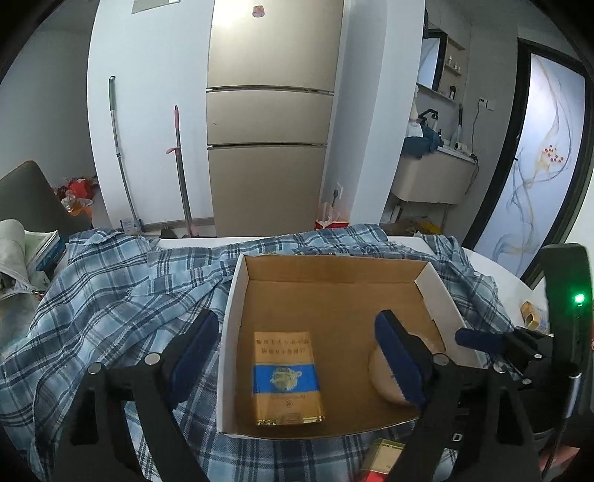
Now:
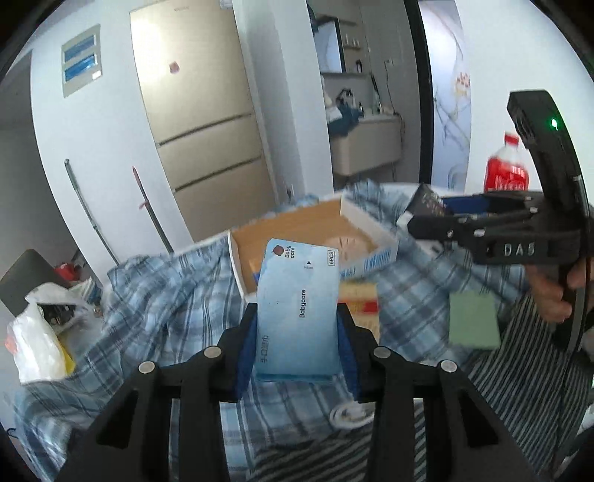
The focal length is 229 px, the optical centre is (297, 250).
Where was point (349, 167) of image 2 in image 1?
[409, 193]
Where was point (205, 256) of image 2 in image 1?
[195, 271]
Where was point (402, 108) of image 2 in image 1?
[481, 154]
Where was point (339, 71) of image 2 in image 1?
[429, 88]
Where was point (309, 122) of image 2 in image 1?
[387, 129]
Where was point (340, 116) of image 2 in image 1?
[420, 135]
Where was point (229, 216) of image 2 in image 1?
[263, 197]
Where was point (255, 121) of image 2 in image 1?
[330, 103]
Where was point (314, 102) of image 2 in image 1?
[400, 109]
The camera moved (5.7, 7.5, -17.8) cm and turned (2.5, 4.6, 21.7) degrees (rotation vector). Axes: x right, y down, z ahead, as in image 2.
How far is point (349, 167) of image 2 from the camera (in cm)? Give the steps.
Same point in image 1: (409, 193)
Lens distortion: too large to triangulate
Depth by eye ~ 156.7 cm
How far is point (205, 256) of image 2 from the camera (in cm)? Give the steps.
Same point in image 1: (195, 271)
Lens distortion: too large to triangulate
Depth by eye ~ 43.0 cm
